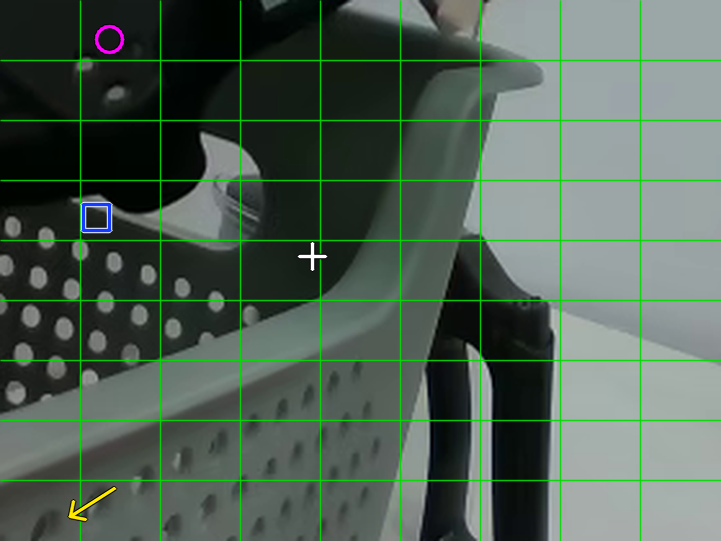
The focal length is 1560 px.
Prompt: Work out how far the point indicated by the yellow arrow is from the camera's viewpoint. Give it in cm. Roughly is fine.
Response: roughly 19 cm

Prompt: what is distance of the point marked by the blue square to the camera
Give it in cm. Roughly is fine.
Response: roughly 39 cm

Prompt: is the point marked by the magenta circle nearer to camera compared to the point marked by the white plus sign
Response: yes

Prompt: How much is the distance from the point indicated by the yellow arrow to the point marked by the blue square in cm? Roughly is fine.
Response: roughly 20 cm

